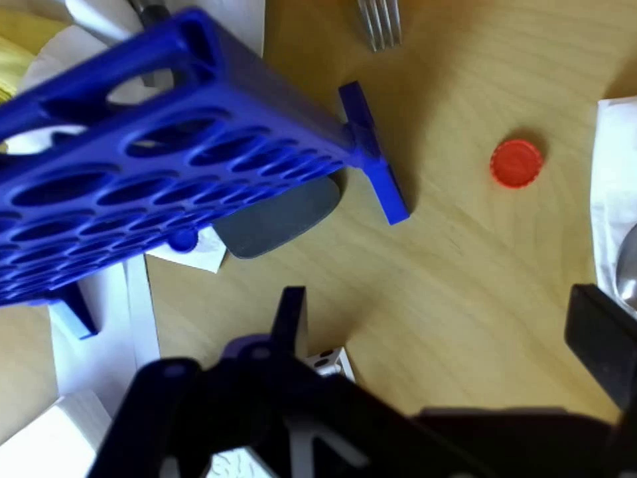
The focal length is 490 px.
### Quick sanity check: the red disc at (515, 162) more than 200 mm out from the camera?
yes

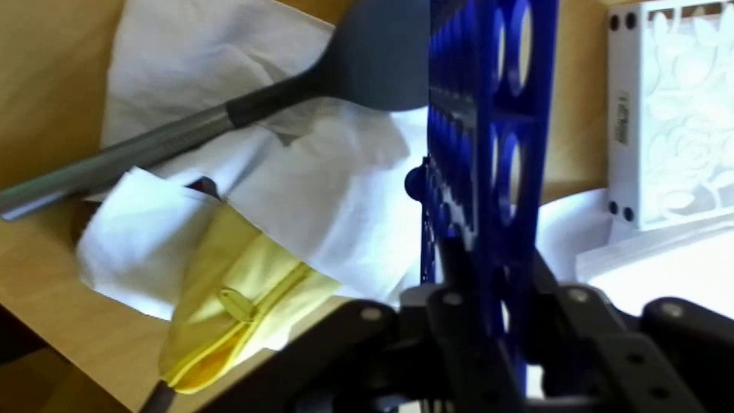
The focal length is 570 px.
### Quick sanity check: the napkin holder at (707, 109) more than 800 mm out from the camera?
no

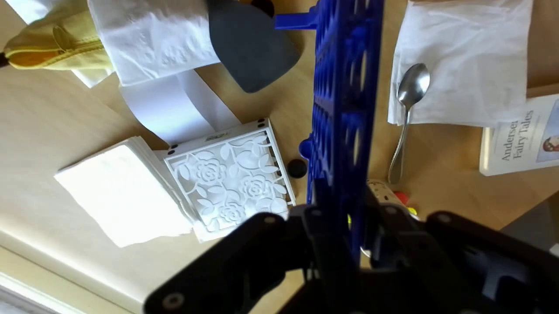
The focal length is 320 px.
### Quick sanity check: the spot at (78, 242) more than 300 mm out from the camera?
yes

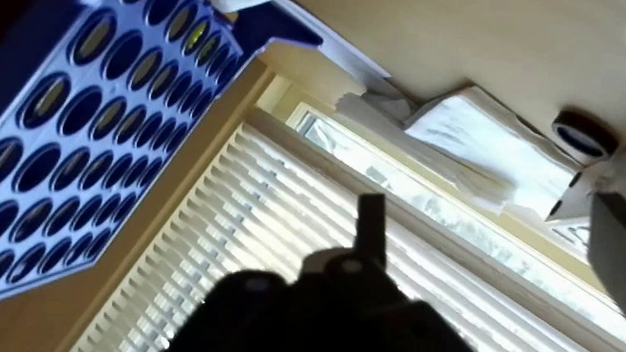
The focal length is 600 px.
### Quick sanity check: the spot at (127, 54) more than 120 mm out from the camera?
yes

